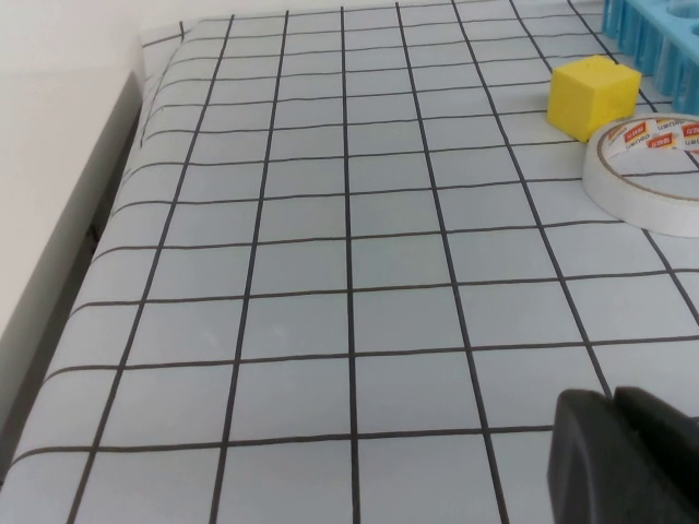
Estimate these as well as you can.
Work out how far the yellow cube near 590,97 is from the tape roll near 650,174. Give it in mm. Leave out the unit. 56
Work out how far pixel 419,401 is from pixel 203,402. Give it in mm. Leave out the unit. 87
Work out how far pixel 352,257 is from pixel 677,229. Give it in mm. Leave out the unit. 161
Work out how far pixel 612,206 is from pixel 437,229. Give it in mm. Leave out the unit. 91
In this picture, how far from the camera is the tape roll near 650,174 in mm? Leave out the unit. 378
